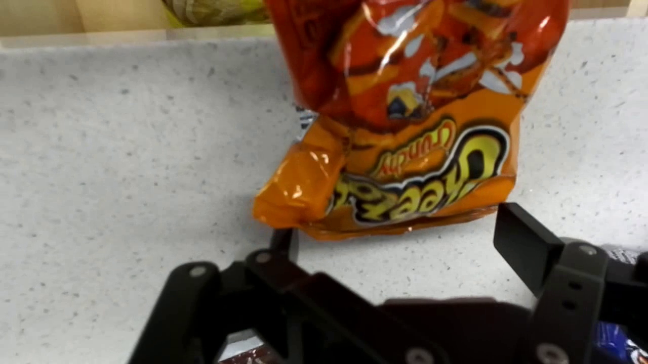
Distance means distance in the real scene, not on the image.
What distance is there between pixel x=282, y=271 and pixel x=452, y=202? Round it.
7 cm.
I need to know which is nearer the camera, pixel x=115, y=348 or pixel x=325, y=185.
Pixel x=325, y=185.
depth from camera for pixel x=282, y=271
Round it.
10 cm.
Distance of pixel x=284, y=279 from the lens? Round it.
10 cm.
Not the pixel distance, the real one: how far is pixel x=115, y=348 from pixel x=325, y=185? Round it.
18 cm.
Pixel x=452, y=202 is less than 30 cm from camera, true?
Yes.
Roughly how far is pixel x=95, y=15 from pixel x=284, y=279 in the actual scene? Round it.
27 cm.
